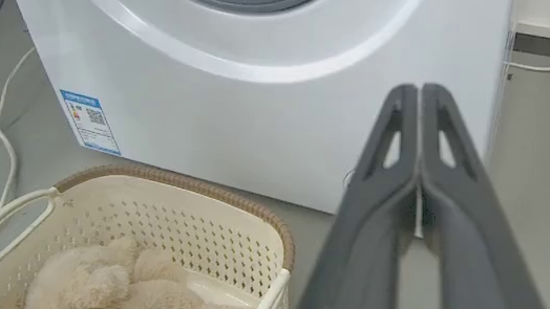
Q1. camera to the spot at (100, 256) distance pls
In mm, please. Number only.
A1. 617

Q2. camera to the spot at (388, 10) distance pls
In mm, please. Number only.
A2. 478

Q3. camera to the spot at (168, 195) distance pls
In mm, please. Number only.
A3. 653

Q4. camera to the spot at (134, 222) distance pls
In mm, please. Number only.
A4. 698

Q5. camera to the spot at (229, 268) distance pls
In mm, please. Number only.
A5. 663

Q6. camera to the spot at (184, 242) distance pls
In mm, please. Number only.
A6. 682

